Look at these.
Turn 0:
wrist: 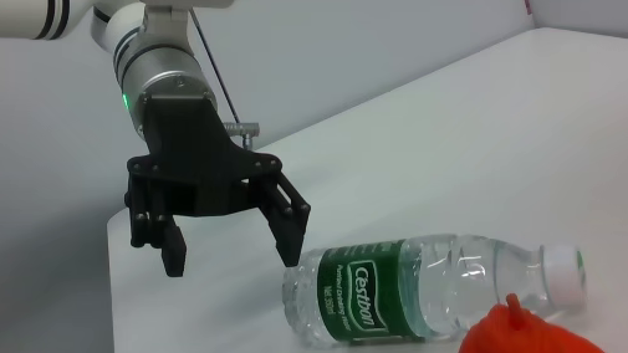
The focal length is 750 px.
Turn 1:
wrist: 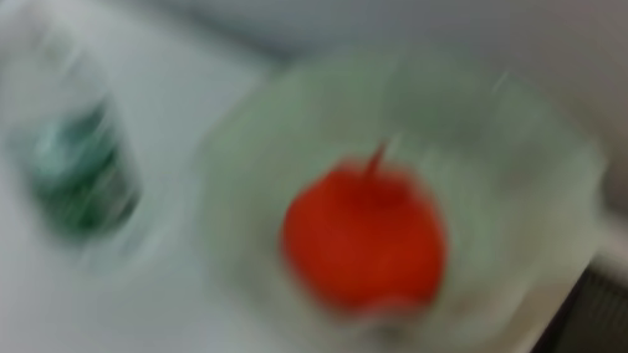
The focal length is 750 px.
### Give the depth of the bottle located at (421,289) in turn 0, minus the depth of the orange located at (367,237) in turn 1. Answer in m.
0.064 meters

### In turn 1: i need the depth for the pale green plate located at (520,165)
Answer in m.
0.435 meters

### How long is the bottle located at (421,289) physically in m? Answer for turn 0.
0.177 meters

